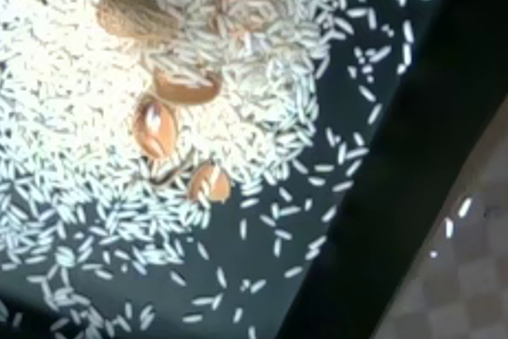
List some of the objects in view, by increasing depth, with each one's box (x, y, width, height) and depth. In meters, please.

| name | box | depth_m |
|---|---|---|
| brown almond | [154, 70, 68, 36] | 0.211 |
| brown almond | [134, 97, 44, 66] | 0.214 |
| brown almond | [187, 163, 44, 40] | 0.223 |

